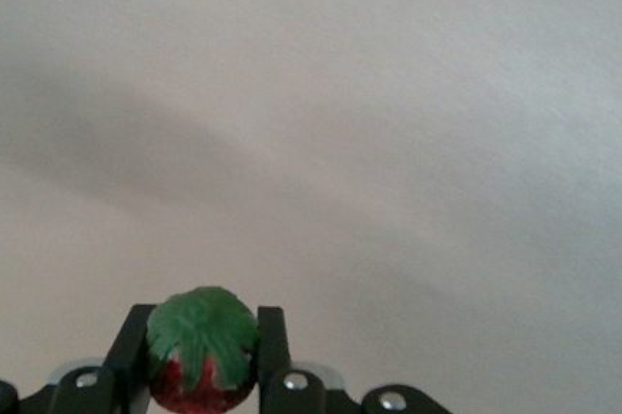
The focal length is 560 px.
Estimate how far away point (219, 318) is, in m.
0.132
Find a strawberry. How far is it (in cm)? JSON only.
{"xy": [202, 332], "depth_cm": 12.9}
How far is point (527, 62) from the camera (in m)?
0.236
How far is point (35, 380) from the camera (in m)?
0.295
